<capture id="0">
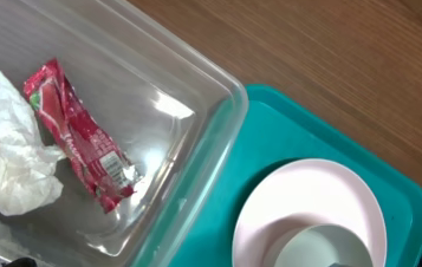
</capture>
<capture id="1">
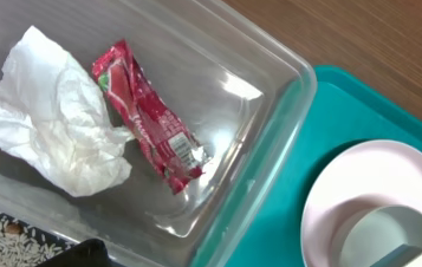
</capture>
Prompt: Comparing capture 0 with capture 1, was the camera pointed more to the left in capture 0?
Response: No.

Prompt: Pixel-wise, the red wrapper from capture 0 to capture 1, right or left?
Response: Right.

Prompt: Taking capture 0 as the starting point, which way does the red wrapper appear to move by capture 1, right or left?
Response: Right.

